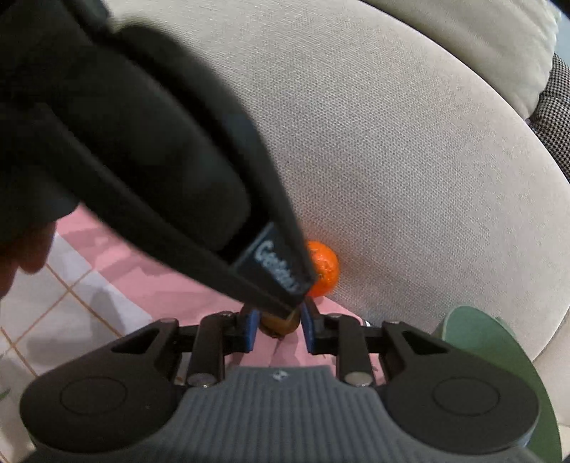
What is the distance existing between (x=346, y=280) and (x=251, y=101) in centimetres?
16.5

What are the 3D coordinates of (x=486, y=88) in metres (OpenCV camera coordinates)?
(0.195, -0.148, 0.170)

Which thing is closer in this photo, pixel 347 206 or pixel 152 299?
pixel 152 299

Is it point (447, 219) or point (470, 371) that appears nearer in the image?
point (470, 371)

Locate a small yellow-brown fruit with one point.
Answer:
(280, 323)

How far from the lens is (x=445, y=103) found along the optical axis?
6.80 inches

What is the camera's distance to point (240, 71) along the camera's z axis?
185mm

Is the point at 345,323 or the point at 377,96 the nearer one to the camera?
the point at 345,323

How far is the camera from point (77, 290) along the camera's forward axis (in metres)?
0.100

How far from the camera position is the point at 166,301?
0.419 ft

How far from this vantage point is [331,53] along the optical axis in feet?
0.573

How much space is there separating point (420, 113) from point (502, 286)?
0.595 ft

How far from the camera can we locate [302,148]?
19.4 centimetres

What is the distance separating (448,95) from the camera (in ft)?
0.563

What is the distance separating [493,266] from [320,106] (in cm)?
20.9

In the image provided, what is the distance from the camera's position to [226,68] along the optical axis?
186mm

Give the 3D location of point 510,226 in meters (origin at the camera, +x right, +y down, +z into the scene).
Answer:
(0.211, -0.014, 0.183)

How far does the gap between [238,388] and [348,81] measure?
211 millimetres
